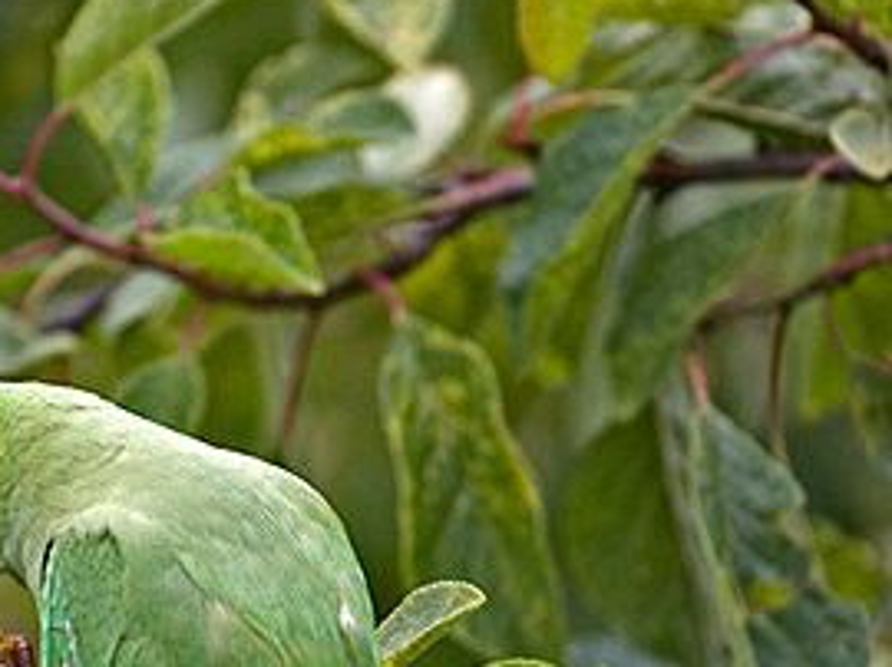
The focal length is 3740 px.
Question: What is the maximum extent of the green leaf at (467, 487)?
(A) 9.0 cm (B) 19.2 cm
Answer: A

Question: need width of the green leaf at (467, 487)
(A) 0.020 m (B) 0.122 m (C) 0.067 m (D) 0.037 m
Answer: D

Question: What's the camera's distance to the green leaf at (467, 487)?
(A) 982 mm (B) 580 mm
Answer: A

